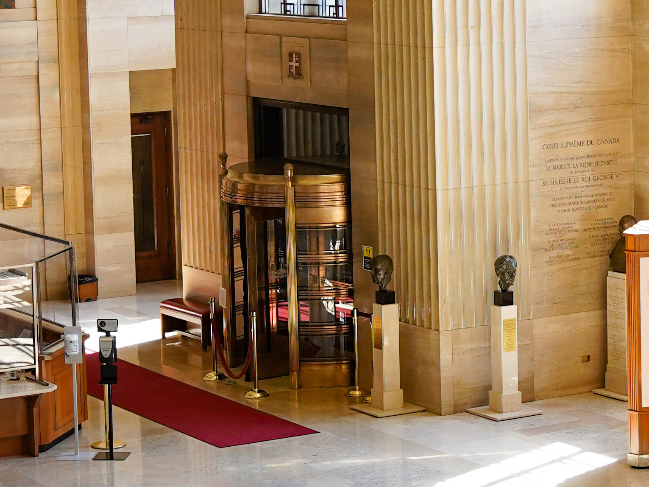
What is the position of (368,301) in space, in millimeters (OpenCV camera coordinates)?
(397, 529, 14609)

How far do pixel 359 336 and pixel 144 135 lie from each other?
747cm

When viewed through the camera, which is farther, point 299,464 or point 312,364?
point 312,364

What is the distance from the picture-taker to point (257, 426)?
13416mm

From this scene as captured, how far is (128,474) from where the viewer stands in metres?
12.0

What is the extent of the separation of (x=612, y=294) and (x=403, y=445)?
2.74 m

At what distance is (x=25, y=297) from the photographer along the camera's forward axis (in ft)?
40.9

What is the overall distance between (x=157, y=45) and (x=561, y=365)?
816 cm

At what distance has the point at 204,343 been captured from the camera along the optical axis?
16.9 meters

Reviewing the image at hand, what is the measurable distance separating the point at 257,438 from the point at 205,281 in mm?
4711

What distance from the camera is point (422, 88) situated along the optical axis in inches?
528

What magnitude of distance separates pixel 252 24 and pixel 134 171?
5273mm

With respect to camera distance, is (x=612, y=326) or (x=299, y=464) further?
(x=612, y=326)

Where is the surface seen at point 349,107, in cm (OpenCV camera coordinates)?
(23, -124, 1472)

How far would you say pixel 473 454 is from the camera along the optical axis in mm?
12283

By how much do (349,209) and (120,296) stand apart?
6.31 metres

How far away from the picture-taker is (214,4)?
16.8 meters

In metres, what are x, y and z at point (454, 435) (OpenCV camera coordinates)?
(1.04, 1.55, 12.91)

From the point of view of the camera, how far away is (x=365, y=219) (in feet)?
47.9

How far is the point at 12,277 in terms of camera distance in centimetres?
1254

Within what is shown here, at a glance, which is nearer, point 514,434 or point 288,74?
point 514,434
